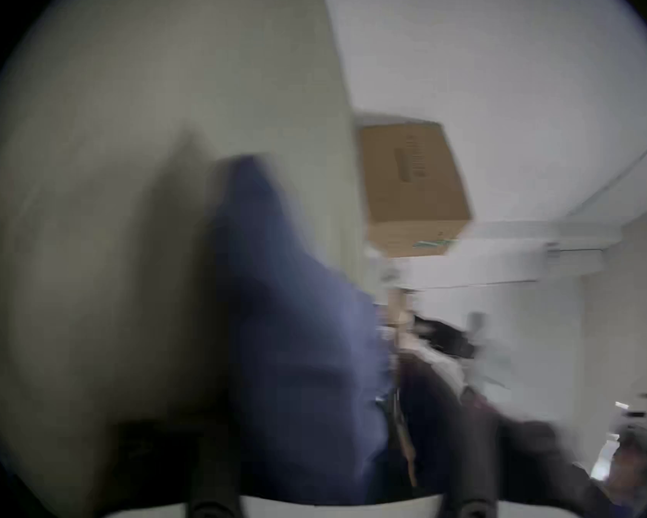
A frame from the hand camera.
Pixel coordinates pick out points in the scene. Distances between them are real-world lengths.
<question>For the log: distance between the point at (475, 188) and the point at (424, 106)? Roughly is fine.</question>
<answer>Measured point to point, the point at (475, 188) and the point at (424, 106) are 100 cm apart.</answer>
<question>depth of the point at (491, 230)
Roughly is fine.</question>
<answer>In camera coordinates, the point at (491, 230) has a depth of 215 cm.</answer>
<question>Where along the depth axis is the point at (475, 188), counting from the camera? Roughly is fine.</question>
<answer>The point at (475, 188) is at a depth of 148 cm.</answer>
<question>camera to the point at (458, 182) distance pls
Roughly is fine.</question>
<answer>The point at (458, 182) lies at roughly 83 cm from the camera.</answer>
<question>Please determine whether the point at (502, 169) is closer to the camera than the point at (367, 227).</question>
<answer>no</answer>
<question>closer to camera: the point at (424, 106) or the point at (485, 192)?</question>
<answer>Of the point at (424, 106) and the point at (485, 192), the lower depth value goes to the point at (424, 106).</answer>
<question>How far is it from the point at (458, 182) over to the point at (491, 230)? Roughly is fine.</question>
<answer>The straight-line distance between the point at (458, 182) and the point at (491, 230) is 196 cm.</answer>
